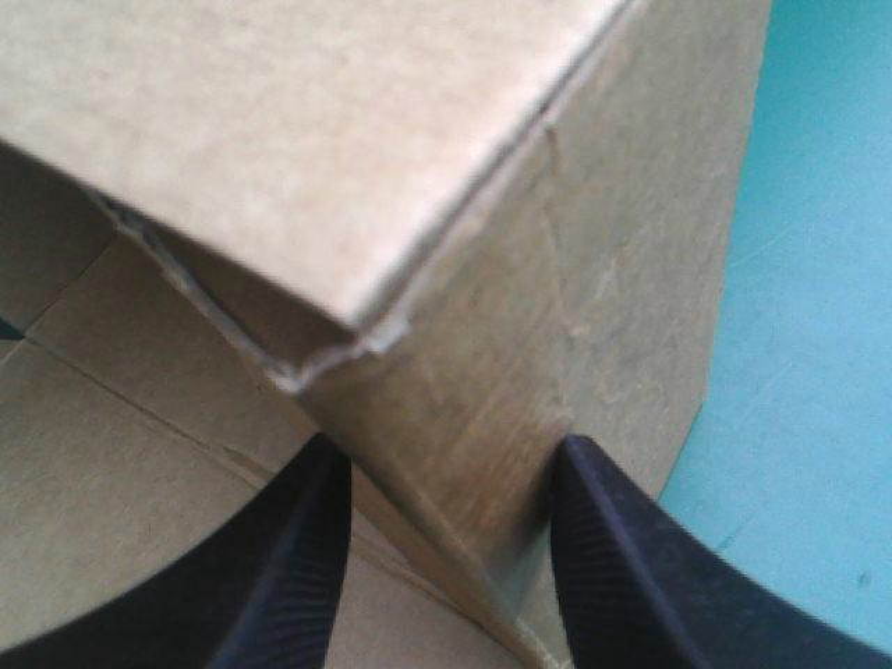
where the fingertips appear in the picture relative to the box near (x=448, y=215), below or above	below
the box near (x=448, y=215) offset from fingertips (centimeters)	0.1 to the left, 5.9 up and 4.2 back
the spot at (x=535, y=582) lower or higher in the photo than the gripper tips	lower
